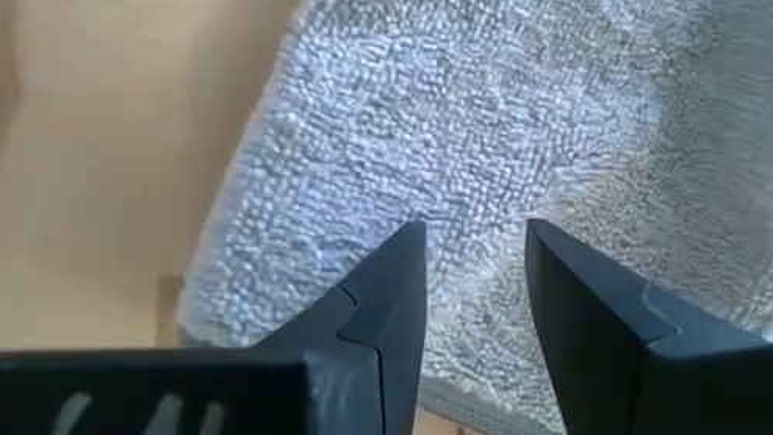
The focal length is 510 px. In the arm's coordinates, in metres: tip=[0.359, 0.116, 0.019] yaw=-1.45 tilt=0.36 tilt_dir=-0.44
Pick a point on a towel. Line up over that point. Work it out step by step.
Towel: pixel (600, 49)
Going straight down, the gripper lands at: (451, 220)
Error right in the picture ≈ 0.043 m
Error up in the picture ≈ 0.046 m
Picture right, in the arm's axes = (cos(yaw), sin(yaw)) = (cos(-1.45), sin(-1.45)) = (0.121, -0.993)
Picture up, in the arm's axes = (-sin(yaw), cos(yaw)) = (0.993, 0.121)
Move = error right × picture right + error up × picture up = 0.043 × (0.121, -0.993) + 0.046 × (0.993, 0.121) = (0.051, -0.037) m
New position = tip + move = (0.359, 0.116) + (0.051, -0.037) = (0.410, 0.079) m
Length of the move = √(0.051² + (-0.037)²) = 0.063 m
Lined up before the move (within 0.02 m)? 0.063 ≥ 0.02, so no
